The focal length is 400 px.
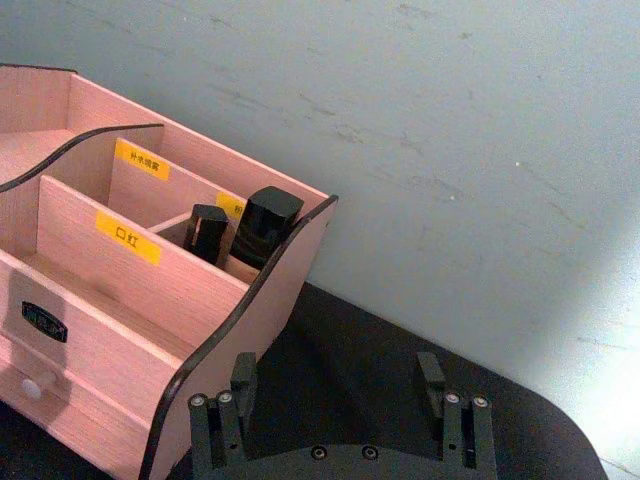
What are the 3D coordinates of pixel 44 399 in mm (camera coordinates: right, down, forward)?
(-159, 93, 227)

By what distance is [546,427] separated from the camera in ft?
1.242

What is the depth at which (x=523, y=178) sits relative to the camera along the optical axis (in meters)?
0.358

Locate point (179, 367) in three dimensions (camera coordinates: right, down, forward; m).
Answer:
(-0.062, 0.057, 0.175)

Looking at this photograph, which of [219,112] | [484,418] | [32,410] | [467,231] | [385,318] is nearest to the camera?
[484,418]

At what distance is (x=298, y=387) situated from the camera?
1.019 feet

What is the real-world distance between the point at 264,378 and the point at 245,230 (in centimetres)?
13.5

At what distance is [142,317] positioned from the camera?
257mm

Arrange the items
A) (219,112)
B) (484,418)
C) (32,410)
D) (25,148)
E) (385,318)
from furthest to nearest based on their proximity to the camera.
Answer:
1. (385,318)
2. (219,112)
3. (25,148)
4. (32,410)
5. (484,418)

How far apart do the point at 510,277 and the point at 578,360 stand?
117mm

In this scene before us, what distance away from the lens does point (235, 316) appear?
0.672 feet

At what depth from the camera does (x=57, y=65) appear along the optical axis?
452 millimetres

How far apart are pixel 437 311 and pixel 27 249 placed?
373 millimetres

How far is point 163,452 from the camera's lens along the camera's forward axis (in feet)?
0.629

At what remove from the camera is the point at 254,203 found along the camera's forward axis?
22.6 cm

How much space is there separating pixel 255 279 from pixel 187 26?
308 mm

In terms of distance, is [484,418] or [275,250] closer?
[484,418]

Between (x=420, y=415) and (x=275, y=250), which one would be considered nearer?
(x=275, y=250)

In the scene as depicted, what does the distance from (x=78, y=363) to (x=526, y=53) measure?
389mm

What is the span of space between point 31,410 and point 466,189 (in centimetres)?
37.1

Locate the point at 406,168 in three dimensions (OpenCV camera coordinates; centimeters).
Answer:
(8.6, -7.0, 38.4)

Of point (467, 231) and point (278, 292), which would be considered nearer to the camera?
point (278, 292)

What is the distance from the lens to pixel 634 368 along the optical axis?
15.48 inches
